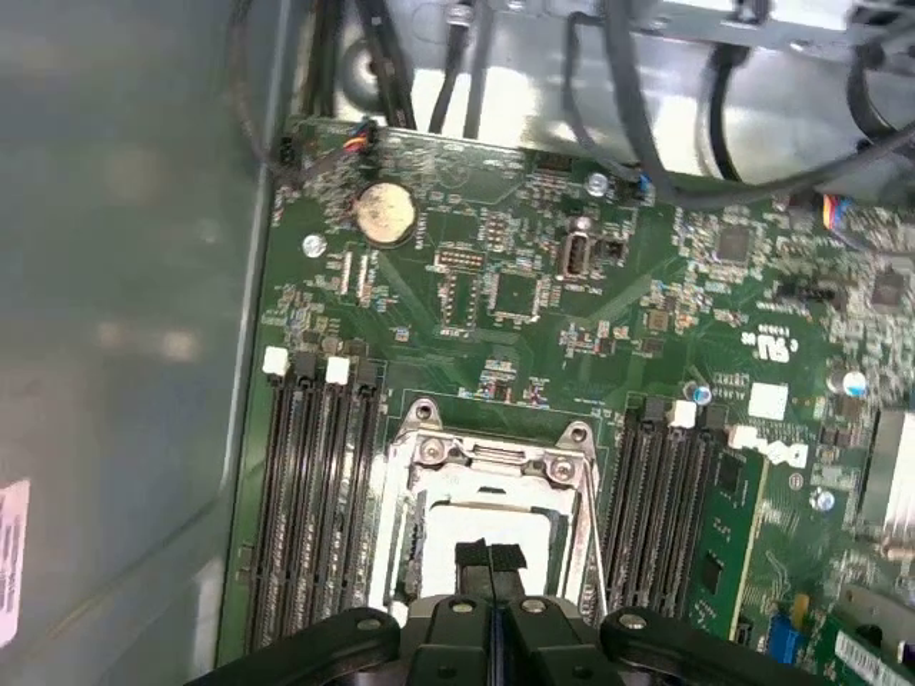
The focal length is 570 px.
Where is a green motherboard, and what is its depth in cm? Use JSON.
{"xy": [506, 289], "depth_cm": 20.3}
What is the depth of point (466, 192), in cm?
20.0
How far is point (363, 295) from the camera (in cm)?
20.2
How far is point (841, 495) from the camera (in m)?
0.209
